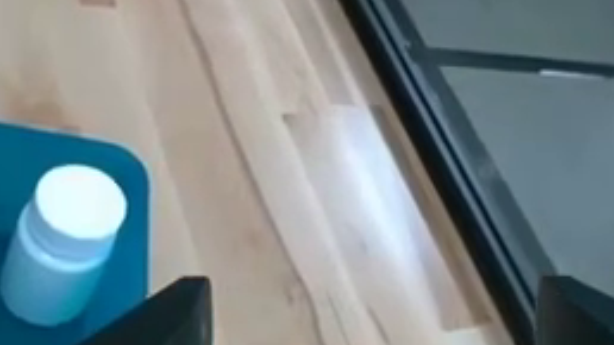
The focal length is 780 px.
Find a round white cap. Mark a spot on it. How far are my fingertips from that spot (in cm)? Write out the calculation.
Where the fingertips would meet: at (391, 319), depth ≈ 10.9 cm
Round white cap: at (77, 212), depth ≈ 29.8 cm
Forward = object depth − fingertip depth = 29.8 − 10.9 = 18.9 cm
Right of the fingertips ≈ -10.3 cm
Down from the fingertips ≈ -0.9 cm
Total distance = √(forward² + right² + down²) = √(18.9² + (-10.3)² + (-0.9)²) = 21.5 cm
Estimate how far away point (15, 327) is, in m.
0.336
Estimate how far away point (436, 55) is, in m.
2.283
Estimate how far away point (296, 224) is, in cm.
44.7
